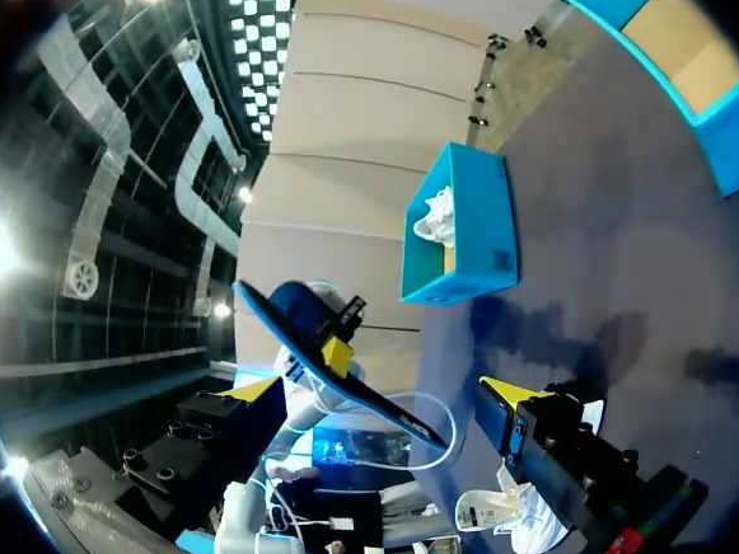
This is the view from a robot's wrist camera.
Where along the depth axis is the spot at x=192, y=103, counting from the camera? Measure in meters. 3.188
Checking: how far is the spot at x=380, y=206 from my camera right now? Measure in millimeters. 2053
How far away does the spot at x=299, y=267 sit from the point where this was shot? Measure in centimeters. 191.3
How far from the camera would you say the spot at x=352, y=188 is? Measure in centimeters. 208.8
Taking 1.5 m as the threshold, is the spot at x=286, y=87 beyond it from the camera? yes
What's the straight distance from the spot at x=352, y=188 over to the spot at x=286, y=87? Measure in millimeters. 1182
